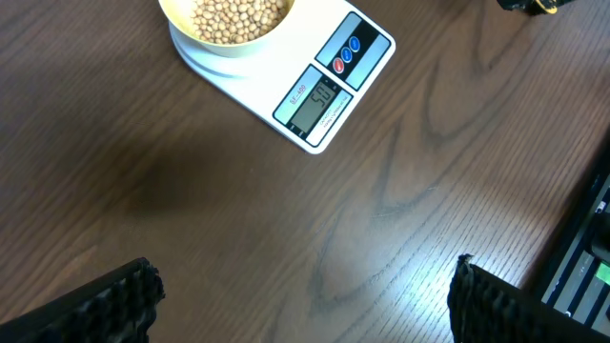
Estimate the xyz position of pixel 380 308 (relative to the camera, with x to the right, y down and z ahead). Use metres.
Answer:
(0.073, 0.136, 0.307)

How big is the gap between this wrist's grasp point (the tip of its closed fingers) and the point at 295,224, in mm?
220

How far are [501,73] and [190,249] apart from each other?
0.38 metres

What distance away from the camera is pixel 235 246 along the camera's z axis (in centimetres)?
30.9

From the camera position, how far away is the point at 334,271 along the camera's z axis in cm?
31.0

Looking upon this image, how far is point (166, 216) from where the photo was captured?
310 mm

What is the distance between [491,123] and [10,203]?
0.51 m

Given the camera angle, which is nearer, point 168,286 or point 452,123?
point 168,286

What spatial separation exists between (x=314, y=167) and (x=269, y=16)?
14.9cm

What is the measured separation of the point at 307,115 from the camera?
30.9 centimetres

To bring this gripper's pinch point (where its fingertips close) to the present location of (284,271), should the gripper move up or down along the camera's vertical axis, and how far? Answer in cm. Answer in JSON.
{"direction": "down", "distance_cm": 6.5}

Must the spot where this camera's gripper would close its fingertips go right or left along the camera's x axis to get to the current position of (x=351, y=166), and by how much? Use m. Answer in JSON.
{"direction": "right", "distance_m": 0.046}

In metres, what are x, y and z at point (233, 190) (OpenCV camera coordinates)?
(-0.076, 0.019, 0.316)

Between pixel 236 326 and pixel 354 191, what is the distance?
0.577 feet

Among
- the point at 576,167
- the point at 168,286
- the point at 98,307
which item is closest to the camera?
the point at 98,307

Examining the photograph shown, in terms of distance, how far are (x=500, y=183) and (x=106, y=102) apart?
16.76 inches

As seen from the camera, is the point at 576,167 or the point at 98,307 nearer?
the point at 98,307

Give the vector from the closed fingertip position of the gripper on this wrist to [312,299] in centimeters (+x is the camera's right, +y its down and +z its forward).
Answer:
(0.5, 9.3, 21.0)

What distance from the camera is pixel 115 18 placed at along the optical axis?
334 mm

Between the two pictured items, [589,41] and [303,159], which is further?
[589,41]

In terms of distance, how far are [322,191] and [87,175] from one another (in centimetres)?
24.1

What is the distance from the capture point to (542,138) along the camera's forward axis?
13.18 inches

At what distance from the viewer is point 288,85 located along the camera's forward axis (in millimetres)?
309

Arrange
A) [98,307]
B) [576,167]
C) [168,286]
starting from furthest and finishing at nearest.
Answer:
[576,167], [168,286], [98,307]

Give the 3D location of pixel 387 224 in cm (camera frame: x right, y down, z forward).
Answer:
(8.2, 5.4, 31.7)

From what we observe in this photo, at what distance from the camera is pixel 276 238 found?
312 millimetres

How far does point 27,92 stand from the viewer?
321 millimetres
